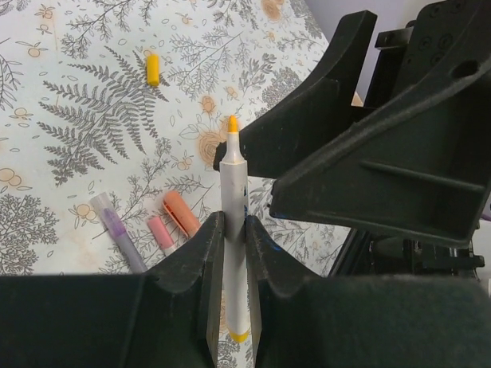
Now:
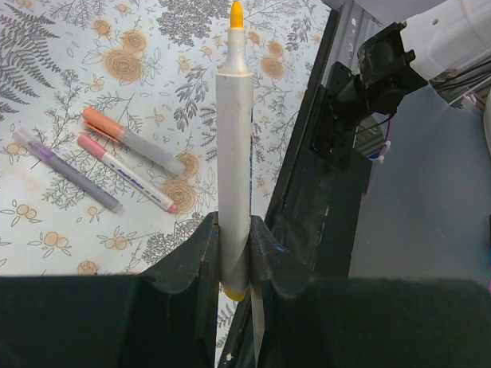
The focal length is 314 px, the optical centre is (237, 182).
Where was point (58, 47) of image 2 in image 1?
[163, 111]
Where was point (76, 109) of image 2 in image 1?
[157, 183]
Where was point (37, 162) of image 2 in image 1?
[102, 232]
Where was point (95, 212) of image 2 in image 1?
hidden
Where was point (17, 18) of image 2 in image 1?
[138, 69]
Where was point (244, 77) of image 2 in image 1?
moved
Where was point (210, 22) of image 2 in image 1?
hidden
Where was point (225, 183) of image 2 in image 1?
moved
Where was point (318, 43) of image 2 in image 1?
hidden
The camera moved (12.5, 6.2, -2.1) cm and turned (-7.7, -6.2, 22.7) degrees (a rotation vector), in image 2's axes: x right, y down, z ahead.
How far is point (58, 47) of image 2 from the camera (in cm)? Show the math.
Same point in image 1: (163, 111)
Lens distortion: small
Without the rotation = (163, 111) rotated by (7.7, 6.2, -22.7) degrees = (165, 97)
Disparity in x = 165 - 58 = 107 px
Pixels from centre = 165 - 237 = -72 px
Depth = (focal length × move right - pixels from centre × move ahead) / disparity = (314 × 12.5 - (-72) × (-2.1)) / 107 = (3925 - 151.2) / 107 = 3773.8 / 107 = 35.3 cm
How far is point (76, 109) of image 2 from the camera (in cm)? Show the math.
Same point in image 1: (157, 183)
Lens distortion: small
Without the rotation = (157, 183) rotated by (7.7, 6.2, -22.7) degrees = (190, 166)
Disparity in x = 190 - 76 = 114 px
Pixels from centre = 190 - 237 = -47 px
Depth = (focal length × move right - pixels from centre × move ahead) / disparity = (314 × 12.5 - (-47) × (-2.1)) / 114 = (3925 - 98.7) / 114 = 3826.3 / 114 = 33.6 cm
